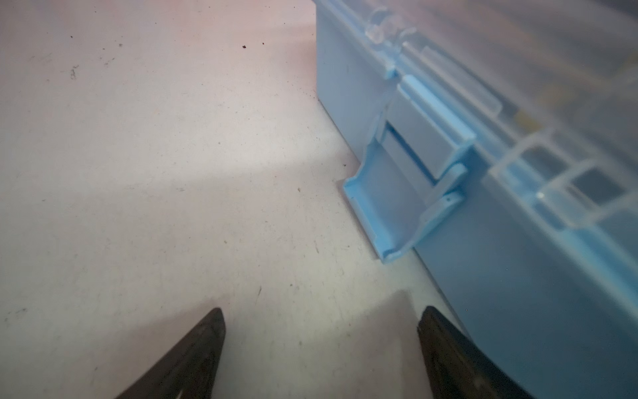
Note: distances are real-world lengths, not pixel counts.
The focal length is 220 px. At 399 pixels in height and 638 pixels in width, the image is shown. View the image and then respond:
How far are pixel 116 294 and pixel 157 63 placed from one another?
198 millimetres

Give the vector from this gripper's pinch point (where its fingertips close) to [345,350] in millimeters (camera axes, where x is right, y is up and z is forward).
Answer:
(12, -12, 2)

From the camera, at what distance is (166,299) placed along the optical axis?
4.09 inches

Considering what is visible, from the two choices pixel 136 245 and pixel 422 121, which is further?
pixel 136 245

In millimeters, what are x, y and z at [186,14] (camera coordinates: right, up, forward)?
(-161, 204, 267)

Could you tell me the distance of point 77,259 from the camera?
0.111 meters

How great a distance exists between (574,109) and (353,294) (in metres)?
0.096

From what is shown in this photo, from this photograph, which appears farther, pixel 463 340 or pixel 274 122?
pixel 274 122

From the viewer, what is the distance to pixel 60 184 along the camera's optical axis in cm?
13.3

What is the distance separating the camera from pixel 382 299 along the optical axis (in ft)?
0.354

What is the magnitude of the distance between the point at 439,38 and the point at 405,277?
0.320 feet

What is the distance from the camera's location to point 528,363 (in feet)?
0.250

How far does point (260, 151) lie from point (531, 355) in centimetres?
15.8

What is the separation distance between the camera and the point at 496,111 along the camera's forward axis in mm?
65

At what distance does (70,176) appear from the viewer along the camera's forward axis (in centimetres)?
13.7

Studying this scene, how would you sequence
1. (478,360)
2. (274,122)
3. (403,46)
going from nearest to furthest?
(478,360)
(403,46)
(274,122)

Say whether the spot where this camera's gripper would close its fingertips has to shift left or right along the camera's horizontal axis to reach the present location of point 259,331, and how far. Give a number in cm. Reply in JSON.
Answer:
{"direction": "left", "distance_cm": 2.6}

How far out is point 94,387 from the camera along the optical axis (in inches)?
3.40

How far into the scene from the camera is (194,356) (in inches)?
2.99

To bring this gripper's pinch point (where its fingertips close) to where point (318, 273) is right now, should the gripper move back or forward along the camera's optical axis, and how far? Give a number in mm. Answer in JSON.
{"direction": "forward", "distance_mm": 19}

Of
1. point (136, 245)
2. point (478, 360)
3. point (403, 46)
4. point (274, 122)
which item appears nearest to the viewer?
point (478, 360)

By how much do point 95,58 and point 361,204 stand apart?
278mm

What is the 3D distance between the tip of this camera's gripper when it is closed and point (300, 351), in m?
0.014

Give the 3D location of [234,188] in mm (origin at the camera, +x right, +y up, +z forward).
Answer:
(-53, 5, 137)

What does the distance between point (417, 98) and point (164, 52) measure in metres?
0.253

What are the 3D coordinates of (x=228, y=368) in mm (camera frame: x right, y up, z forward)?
(-38, -66, 91)
